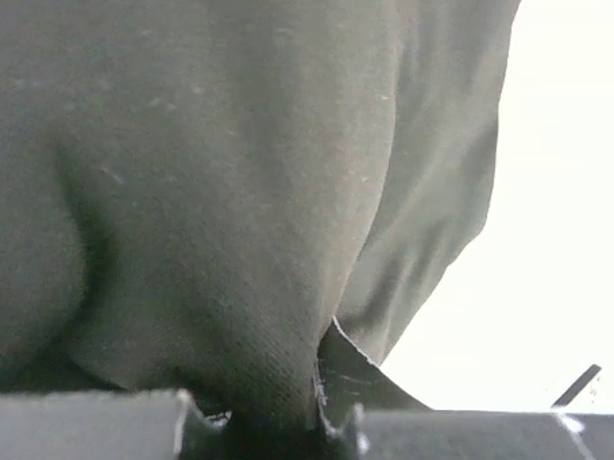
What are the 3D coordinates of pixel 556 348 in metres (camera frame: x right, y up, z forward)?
(0.226, -0.108, 0.486)

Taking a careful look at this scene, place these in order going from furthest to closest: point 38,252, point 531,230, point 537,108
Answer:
1. point 531,230
2. point 537,108
3. point 38,252

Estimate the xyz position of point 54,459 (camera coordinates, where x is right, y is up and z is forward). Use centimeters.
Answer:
(-1.5, -1.4, 3.1)

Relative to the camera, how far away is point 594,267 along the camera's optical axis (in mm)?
462

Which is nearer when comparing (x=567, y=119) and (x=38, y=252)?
(x=38, y=252)

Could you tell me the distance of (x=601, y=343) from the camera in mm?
566

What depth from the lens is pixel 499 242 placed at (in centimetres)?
33.5

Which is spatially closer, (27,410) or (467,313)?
(27,410)

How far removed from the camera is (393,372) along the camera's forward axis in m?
0.32

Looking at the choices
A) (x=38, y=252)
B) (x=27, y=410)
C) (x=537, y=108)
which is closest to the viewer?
(x=27, y=410)

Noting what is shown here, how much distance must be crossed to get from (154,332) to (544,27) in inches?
10.43

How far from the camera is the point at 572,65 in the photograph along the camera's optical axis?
0.31 meters

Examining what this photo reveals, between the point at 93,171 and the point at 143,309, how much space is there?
0.085 ft

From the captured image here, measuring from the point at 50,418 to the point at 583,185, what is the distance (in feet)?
1.35

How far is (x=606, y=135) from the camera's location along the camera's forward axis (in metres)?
0.37

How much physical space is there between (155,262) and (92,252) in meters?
0.01

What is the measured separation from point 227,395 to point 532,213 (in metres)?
0.32

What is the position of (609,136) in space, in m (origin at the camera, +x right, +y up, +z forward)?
(0.212, 0.065, 0.376)

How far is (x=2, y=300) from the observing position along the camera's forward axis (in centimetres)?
8.9

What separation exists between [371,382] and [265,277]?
0.03m

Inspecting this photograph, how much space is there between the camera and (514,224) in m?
0.34

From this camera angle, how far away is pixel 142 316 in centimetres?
9.2
